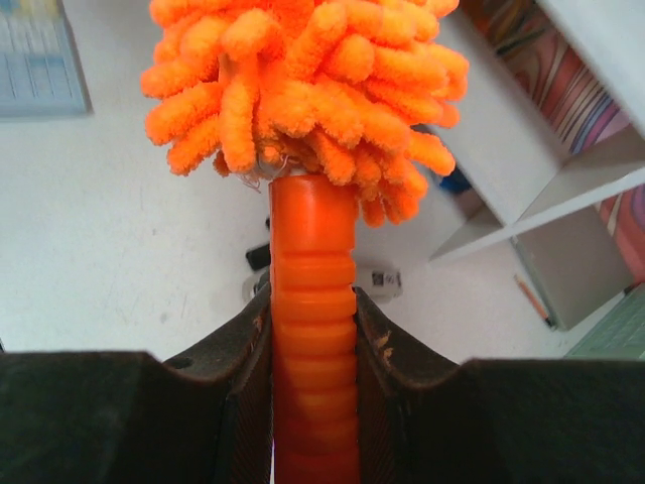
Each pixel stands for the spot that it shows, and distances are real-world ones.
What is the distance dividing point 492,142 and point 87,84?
0.38m

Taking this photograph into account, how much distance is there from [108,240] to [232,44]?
293 millimetres

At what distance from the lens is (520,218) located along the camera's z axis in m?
0.36

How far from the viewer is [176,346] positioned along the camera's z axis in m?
0.32

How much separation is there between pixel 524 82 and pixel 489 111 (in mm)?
344

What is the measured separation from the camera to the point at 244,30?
3.08 inches

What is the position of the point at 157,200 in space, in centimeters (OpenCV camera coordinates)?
(-14.4, -4.1, 35.1)

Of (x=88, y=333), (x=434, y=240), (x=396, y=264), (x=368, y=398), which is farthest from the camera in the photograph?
(x=434, y=240)

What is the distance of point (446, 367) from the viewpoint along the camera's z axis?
7.6cm

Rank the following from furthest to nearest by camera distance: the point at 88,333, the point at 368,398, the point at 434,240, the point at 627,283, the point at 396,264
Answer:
the point at 627,283 → the point at 434,240 → the point at 396,264 → the point at 88,333 → the point at 368,398

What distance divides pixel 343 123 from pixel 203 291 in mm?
286

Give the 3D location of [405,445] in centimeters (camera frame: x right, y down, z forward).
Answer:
(1.3, 3.0, 5.9)

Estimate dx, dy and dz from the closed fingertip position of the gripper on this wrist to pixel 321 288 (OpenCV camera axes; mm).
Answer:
(2, -6, -44)

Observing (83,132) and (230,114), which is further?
(83,132)

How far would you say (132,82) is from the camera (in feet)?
1.24

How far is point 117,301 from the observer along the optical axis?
312 millimetres

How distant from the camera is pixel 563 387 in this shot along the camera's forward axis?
3.4 centimetres

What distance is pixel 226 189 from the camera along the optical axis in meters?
0.38

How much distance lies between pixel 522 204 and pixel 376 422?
1.150ft

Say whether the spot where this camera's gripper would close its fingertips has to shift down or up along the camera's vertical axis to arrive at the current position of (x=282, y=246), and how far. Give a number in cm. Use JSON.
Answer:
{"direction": "up", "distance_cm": 1.7}

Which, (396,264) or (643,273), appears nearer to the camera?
(396,264)

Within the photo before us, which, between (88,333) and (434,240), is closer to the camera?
(88,333)

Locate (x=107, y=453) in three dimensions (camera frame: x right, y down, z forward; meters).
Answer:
(-0.017, 0.016, 0.031)

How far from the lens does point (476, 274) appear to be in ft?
1.58

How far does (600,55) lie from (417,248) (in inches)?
9.84

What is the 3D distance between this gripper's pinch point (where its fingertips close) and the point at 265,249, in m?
0.23

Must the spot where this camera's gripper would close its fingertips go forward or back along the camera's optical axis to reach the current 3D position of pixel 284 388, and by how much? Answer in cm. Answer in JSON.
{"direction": "back", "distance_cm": 4.6}
